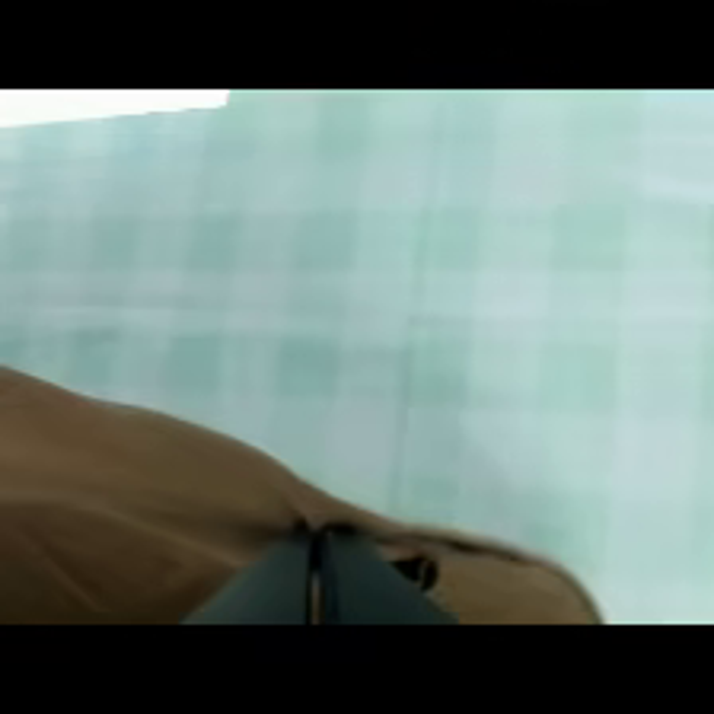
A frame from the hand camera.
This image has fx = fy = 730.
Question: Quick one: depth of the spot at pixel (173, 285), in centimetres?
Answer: 50.6 centimetres

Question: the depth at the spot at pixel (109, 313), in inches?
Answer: 20.4 inches

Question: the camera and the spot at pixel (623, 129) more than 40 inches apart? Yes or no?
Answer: no

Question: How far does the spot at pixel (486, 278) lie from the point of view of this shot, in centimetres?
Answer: 43.4 centimetres

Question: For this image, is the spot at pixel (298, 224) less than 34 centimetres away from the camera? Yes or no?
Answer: no

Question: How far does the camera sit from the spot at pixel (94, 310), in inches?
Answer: 20.6 inches

